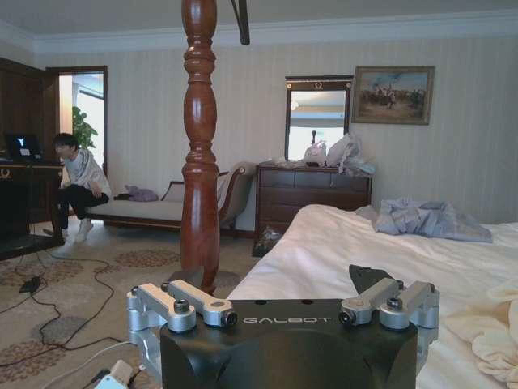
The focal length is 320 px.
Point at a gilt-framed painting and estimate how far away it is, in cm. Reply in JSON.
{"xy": [392, 95], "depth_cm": 345.7}
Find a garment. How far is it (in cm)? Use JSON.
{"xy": [76, 196], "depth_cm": 332.8}
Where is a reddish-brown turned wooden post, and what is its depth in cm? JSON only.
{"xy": [200, 223], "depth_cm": 76.7}
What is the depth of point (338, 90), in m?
3.53
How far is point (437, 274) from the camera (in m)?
0.68
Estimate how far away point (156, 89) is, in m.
4.01
